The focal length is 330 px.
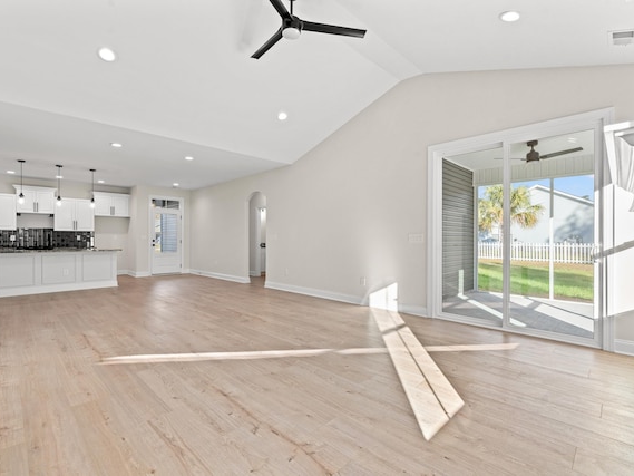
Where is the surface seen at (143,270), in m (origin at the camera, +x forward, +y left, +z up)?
(9.27, 5.04, -0.93)

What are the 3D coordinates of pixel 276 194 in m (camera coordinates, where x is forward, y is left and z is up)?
(7.18, 0.90, 0.96)

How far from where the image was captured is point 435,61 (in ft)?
13.6

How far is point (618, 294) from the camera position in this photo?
329cm

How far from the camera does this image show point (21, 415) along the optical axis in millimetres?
2017

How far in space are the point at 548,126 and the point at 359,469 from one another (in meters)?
3.93

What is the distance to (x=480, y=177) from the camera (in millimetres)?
4341

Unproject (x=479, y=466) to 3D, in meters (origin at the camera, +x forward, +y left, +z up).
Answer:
(1.64, -0.80, -1.13)

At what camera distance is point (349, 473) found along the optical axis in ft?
5.16

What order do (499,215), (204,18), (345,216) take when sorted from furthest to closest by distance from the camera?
(345,216), (499,215), (204,18)

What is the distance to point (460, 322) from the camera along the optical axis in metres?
4.37

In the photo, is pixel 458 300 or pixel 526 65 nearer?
pixel 526 65

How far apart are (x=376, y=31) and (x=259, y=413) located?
382 centimetres

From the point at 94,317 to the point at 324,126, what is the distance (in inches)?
185

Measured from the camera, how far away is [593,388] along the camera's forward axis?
2522 millimetres

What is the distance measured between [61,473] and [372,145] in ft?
16.7

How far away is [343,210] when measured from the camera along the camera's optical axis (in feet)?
18.9

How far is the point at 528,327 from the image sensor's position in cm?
388

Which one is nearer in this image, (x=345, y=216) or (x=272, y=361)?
(x=272, y=361)

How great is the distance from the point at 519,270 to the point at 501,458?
2833 mm

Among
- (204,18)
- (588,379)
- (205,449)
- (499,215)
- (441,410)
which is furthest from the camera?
(499,215)

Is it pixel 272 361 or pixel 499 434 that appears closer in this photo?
pixel 499 434

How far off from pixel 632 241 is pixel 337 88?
3906 mm
